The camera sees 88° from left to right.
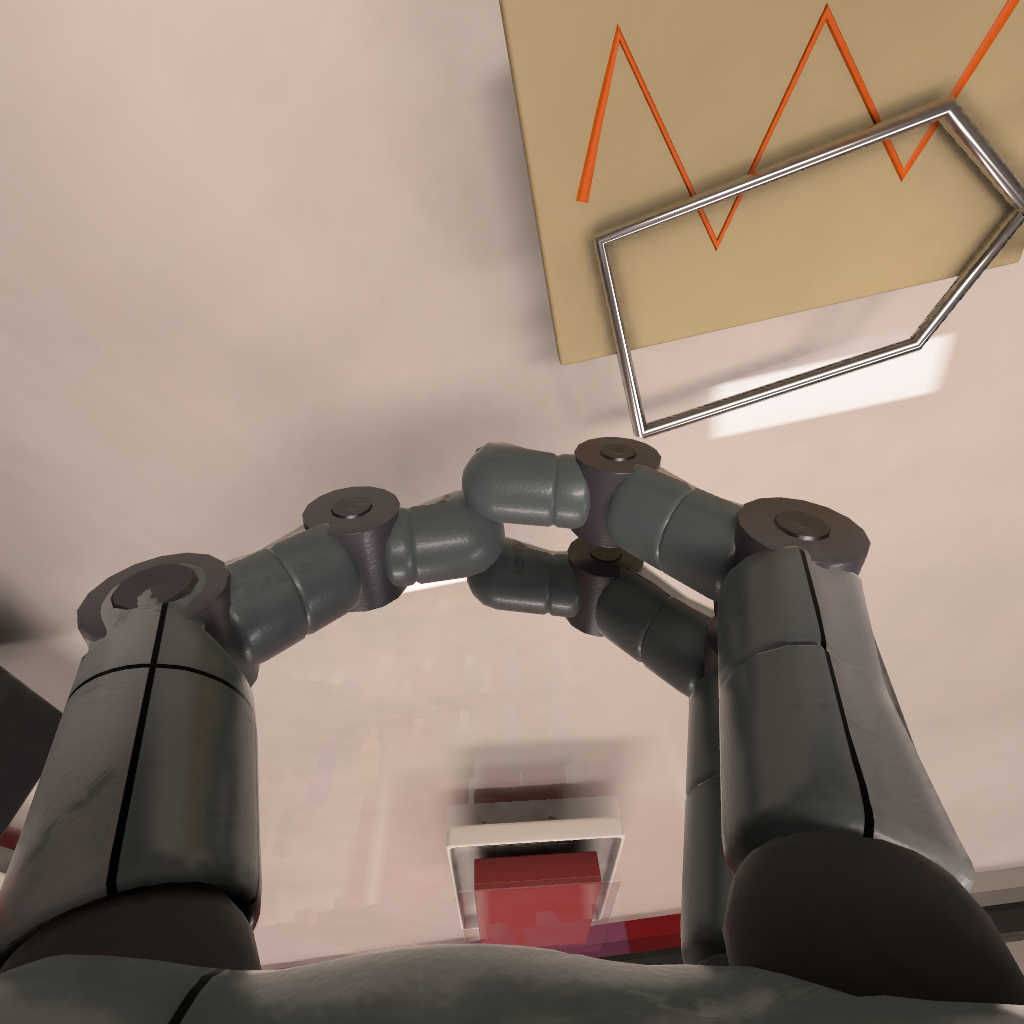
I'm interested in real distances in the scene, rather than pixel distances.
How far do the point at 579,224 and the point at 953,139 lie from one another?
0.510 feet

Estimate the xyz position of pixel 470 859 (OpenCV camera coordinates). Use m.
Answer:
(-0.050, 0.422, 0.640)

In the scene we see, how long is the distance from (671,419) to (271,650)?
0.791 ft

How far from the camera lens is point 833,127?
0.696 ft

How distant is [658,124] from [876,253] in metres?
0.12

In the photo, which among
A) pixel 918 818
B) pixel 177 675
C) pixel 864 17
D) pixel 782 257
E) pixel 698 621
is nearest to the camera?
pixel 918 818

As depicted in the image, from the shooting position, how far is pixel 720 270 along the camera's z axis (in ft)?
0.80

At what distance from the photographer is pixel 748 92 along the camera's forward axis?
0.669 feet

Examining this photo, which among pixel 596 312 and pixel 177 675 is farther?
pixel 596 312

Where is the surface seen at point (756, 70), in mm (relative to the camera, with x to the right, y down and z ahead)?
(93, -168, 200)

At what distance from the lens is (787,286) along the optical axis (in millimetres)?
248

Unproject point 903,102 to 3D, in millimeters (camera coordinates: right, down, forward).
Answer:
(155, -162, 208)

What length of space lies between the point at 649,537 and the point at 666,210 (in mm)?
191

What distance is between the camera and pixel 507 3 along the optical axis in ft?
0.61

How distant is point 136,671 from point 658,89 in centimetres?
24.9

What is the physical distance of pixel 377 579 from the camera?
101mm

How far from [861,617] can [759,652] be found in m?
0.02

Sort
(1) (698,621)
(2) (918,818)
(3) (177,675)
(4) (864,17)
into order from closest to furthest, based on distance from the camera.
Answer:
(2) (918,818), (3) (177,675), (1) (698,621), (4) (864,17)

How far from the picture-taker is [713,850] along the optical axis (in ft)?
0.20

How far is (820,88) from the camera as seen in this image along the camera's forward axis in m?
0.20

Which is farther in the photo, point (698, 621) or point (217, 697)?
point (698, 621)

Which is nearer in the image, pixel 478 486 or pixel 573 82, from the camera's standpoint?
pixel 478 486

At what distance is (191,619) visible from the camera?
74 mm
